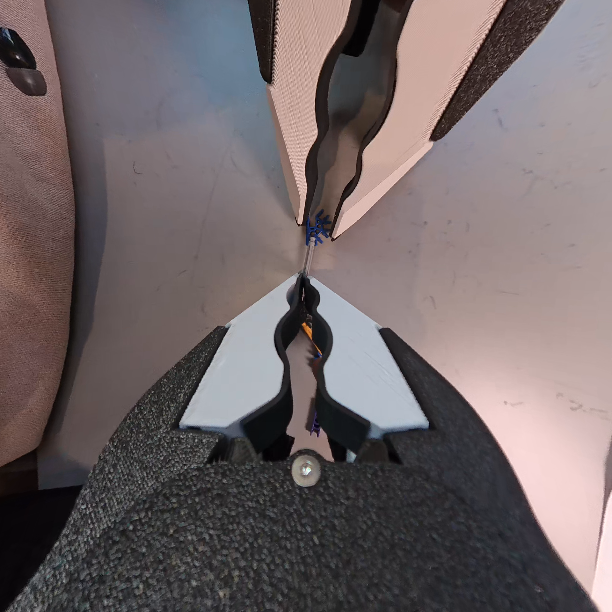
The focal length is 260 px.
the surface at (339, 372) z distance from camera	7.9 centimeters
viewer distance to the surface at (315, 267)	15.9 centimeters
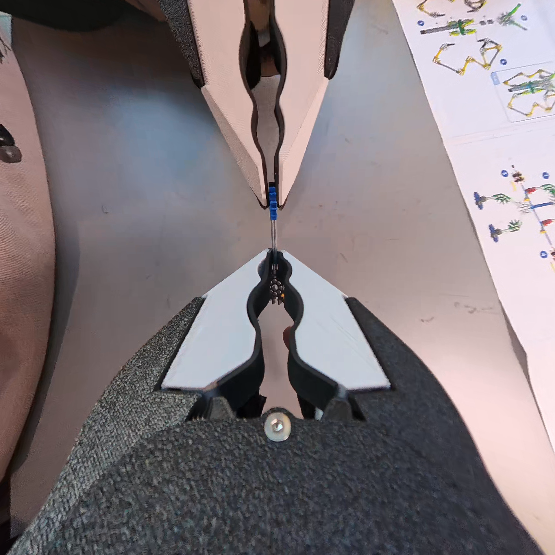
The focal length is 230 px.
the surface at (396, 83) z distance from camera	21.8 centimeters
viewer distance to the surface at (40, 446)	16.2 centimeters
